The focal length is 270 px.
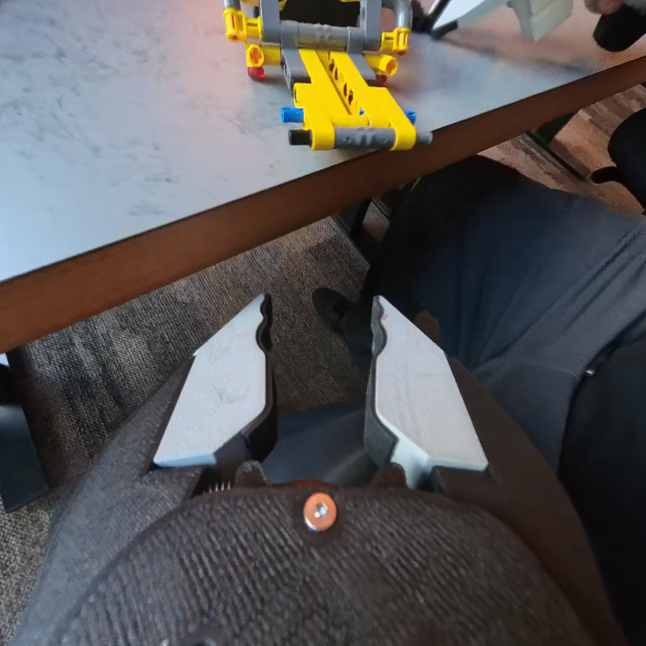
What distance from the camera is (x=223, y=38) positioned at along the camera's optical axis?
0.142m

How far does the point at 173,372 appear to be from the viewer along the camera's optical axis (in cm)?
8.5

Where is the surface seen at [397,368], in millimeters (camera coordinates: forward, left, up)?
(87, -24, -15)

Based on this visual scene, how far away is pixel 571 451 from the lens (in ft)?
0.527

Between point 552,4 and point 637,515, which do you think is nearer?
point 637,515

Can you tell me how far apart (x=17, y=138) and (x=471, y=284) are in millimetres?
269

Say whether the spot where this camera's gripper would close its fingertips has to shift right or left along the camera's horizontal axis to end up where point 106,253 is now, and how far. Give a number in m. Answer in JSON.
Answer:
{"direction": "left", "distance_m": 0.072}

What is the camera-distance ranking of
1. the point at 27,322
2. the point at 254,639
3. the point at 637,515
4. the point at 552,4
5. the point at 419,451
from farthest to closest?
1. the point at 552,4
2. the point at 637,515
3. the point at 27,322
4. the point at 419,451
5. the point at 254,639

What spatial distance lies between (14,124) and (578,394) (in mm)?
312

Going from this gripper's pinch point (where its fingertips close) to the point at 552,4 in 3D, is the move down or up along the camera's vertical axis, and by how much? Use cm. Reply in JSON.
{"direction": "up", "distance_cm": 17.7}

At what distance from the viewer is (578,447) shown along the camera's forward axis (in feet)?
0.521

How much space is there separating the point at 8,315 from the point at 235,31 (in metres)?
0.141

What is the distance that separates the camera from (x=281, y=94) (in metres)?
0.132

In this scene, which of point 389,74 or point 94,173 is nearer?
point 94,173

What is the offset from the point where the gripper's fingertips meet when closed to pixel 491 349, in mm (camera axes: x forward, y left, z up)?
(46, -124, -34)

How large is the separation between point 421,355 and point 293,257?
0.854m

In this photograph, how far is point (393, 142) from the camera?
0.100 m

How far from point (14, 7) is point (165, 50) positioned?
69mm

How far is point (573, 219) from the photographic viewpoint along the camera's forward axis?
21.1cm

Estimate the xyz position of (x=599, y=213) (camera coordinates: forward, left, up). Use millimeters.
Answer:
(211, -215, 85)

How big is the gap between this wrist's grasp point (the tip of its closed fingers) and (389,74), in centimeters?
11.6

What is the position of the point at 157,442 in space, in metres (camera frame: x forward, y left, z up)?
(0.065, 0.040, -0.029)

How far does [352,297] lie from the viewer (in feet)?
2.897

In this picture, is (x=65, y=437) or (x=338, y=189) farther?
(x=65, y=437)

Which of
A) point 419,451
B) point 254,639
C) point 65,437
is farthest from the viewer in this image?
point 65,437

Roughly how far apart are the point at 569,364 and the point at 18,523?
950mm

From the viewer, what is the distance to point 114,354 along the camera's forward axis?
703 millimetres
